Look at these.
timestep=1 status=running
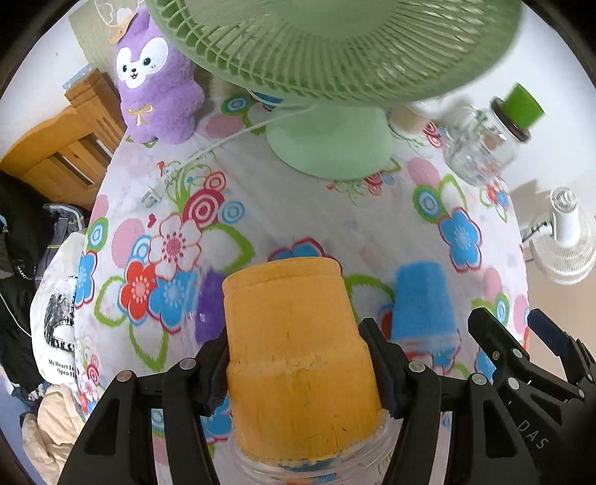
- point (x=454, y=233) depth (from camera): 26 cm
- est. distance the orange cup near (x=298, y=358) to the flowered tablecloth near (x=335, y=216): 20 cm
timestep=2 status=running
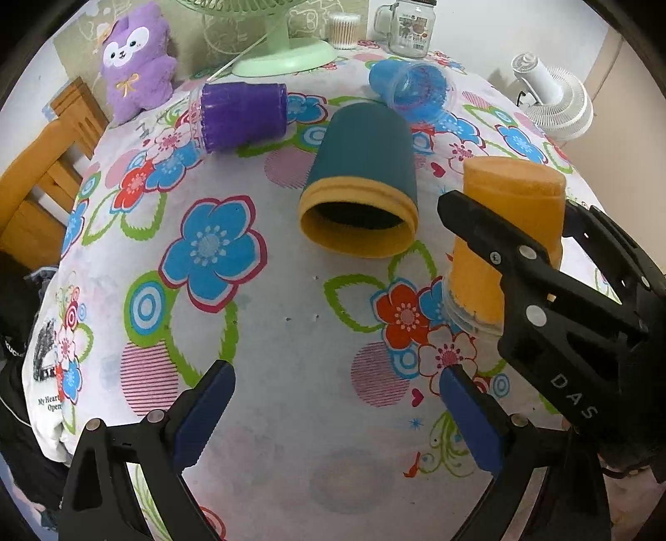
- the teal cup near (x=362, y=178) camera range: 11 cm
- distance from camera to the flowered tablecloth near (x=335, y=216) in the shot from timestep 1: 25 cm
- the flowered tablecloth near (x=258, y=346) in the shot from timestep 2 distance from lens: 14 cm
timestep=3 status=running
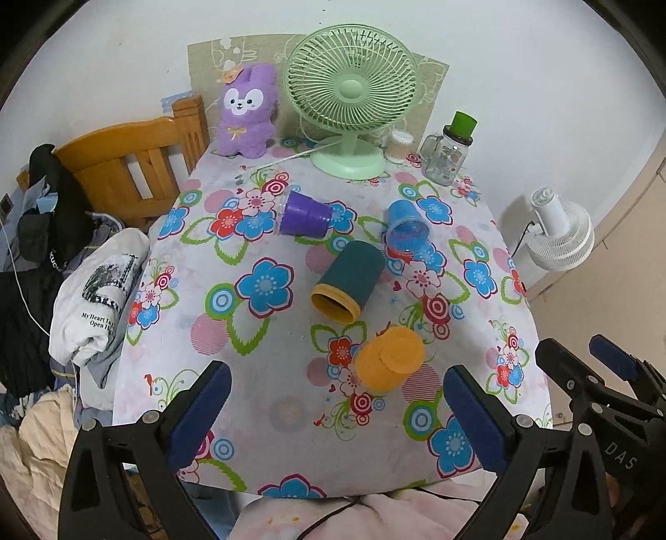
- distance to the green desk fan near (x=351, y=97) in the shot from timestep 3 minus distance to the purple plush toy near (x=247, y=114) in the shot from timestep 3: -11 cm
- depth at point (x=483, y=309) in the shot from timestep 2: 11 cm
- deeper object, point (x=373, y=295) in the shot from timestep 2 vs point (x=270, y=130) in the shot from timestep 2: point (x=270, y=130) in the shot from timestep 2
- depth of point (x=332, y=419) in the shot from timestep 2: 13 cm
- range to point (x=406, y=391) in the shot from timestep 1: 6 cm
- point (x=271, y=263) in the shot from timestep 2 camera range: 16 cm
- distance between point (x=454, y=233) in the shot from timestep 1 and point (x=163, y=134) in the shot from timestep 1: 42 cm
